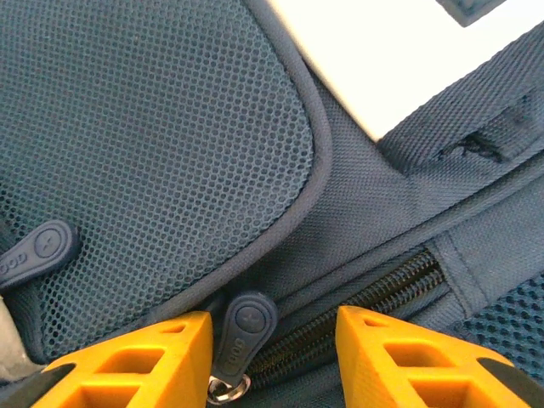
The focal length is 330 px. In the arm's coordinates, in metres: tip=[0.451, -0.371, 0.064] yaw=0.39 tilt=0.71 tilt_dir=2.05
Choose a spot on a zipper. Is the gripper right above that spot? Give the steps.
Zipper: at (304, 348)
Where the gripper would land: (271, 322)
Offset right in the picture ~ 0.009 m
Offset up in the picture ~ -0.009 m
Picture right, in the arm's axes = (cos(yaw), sin(yaw)) = (cos(0.39), sin(0.39)) = (0.925, 0.380)
Picture up, in the arm's axes = (-sin(yaw), cos(yaw)) = (-0.380, 0.925)
Move = offset right * picture right + offset up * picture up = 0.009 * (0.925, 0.380) + (-0.009) * (-0.380, 0.925) = (0.012, -0.005) m
Target = tip + move = (0.451, -0.371) + (0.012, -0.005) = (0.463, -0.376) m
Length of the move = sqrt(0.012**2 + (-0.005)**2) = 0.013 m
Lined up (within 0.02 m)? 0.013 < 0.02, so yes
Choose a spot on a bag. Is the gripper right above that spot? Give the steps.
Bag: at (171, 127)
Where the gripper would land: (271, 322)
Offset right in the picture ~ -0.026 m
Offset up in the picture ~ 0.051 m
Picture right, in the arm's axes = (cos(yaw), sin(yaw)) = (cos(0.39), sin(0.39)) = (0.925, 0.380)
Picture up, in the arm's axes = (-sin(yaw), cos(yaw)) = (-0.380, 0.925)
Move = offset right * picture right + offset up * picture up = -0.026 * (0.925, 0.380) + 0.051 * (-0.380, 0.925) = (-0.043, 0.037) m
Target = tip + move = (0.451, -0.371) + (-0.043, 0.037) = (0.408, -0.334) m
Length of the move = sqrt((-0.043)**2 + 0.037**2) = 0.057 m
Lined up (within 0.02 m)? 0.057 >= 0.02, so no
